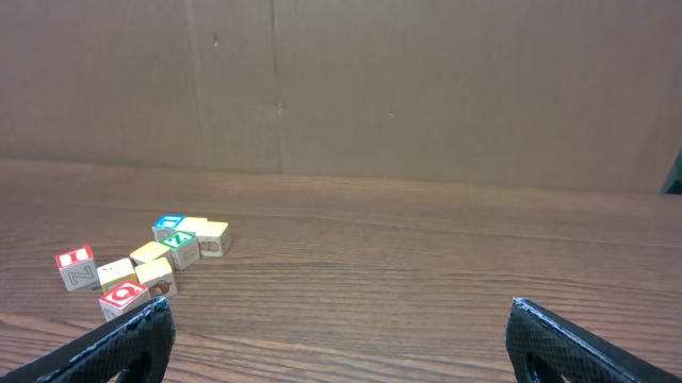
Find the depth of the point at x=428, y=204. Roughly 55 cm.
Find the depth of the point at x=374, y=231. Roughly 48 cm.
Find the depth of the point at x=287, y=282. Roughly 38 cm.
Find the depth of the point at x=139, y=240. Roughly 45 cm.
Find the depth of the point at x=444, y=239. Roughly 46 cm.
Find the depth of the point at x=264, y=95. Roughly 60 cm.
